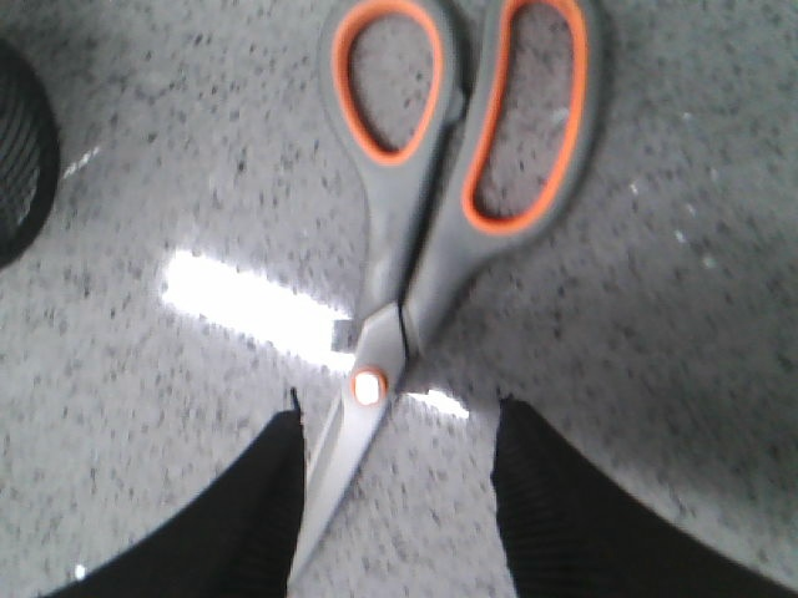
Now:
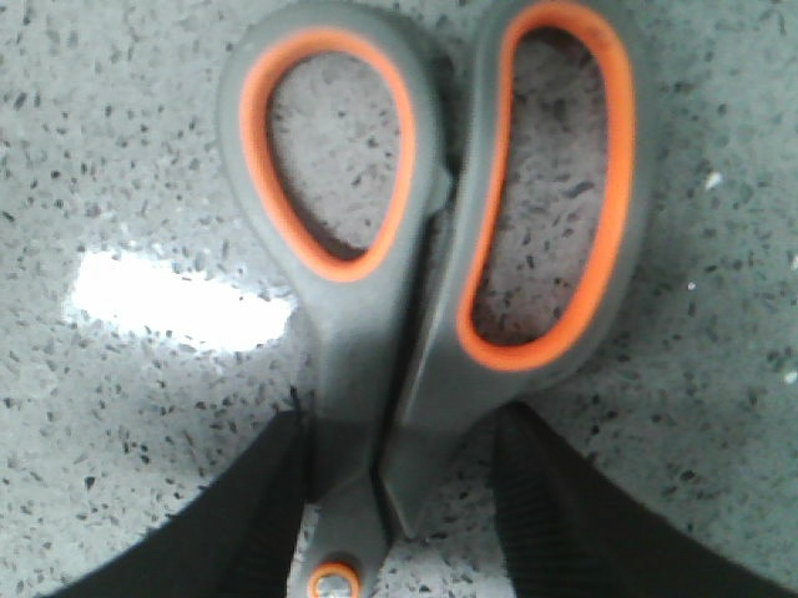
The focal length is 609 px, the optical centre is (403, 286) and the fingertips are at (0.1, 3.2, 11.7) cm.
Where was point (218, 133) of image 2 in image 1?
[318, 64]
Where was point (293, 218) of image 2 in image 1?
[361, 124]
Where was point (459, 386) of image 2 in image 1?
[460, 243]
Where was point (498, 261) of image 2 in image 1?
[498, 163]
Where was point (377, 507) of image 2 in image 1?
[401, 331]
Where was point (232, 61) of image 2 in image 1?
[332, 15]
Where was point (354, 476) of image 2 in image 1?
[386, 307]
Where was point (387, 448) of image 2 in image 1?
[410, 286]
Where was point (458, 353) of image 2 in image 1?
[460, 218]
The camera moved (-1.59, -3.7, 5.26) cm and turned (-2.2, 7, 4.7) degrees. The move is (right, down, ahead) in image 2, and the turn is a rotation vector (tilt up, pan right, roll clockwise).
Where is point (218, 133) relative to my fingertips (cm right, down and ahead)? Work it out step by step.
Match in image 1: (318, 64)
Lens distortion: small
Without the rotation = (318, 64) rotated by (2.2, -7, -4.7) degrees = (219, 42)
Disparity in y = 42 - 133 = -91 px
Pixels from centre = 42 - 286 = -244 px
Depth = (focal length * move down - pixels from centre * move ahead) / disparity = (609 * (-3.7) - (-244) * 5.26) / (-91) = (-2253.3 - (-1283.44)) / (-91) = -969.86 / (-91) = 10.7 cm
Right of the camera = (x - centre x) * depth / focal length = (218 - 403) * 10.7 / 609 = -3.3 cm
Down from the camera = (y - centre y) * depth / focal length = (133 - 286) * 10.7 / 609 = -2.7 cm
From the fingertips = (right, down, depth) - fingertips = (-3.3, -2.7, 10.7) - (0.1, 3.2, 11.7) = (-3.4, -5.9, -1.0) cm
Between the fingers? no
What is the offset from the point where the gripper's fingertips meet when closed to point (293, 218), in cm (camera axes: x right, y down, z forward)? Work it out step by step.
Match in image 1: (361, 124)
Lens distortion: small
Without the rotation = (361, 124) rotated by (2.2, -7, -4.7) degrees = (270, 103)
Disparity in y = 103 - 218 = -115 px
Pixels from centre = 103 - 286 = -183 px
Depth = (focal length * move down - pixels from centre * move ahead) / disparity = (609 * (-3.7) - (-183) * 5.26) / (-115) = (-2253.3 - (-962.58)) / (-115) = -1290.72 / (-115) = 11.2 cm
Right of the camera = (x - centre x) * depth / focal length = (293 - 403) * 11.2 / 609 = -2.0 cm
Down from the camera = (y - centre y) * depth / focal length = (218 - 286) * 11.2 / 609 = -1.3 cm
From the fingertips = (right, down, depth) - fingertips = (-2.0, -1.3, 11.2) - (0.1, 3.2, 11.7) = (-2.1, -4.5, -0.5) cm
Between the fingers? no
